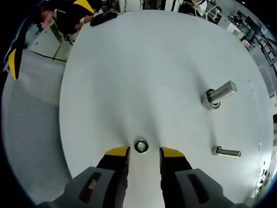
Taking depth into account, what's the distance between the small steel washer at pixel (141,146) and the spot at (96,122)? 7.7 centimeters
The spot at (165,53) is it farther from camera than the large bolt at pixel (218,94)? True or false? True
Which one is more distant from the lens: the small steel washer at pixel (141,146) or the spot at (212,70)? The spot at (212,70)
